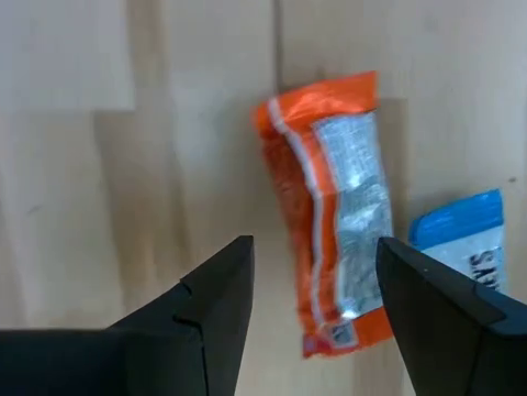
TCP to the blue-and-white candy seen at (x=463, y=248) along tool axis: 7 mm
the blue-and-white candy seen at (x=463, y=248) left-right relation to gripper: right
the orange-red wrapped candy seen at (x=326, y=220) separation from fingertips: 12 mm
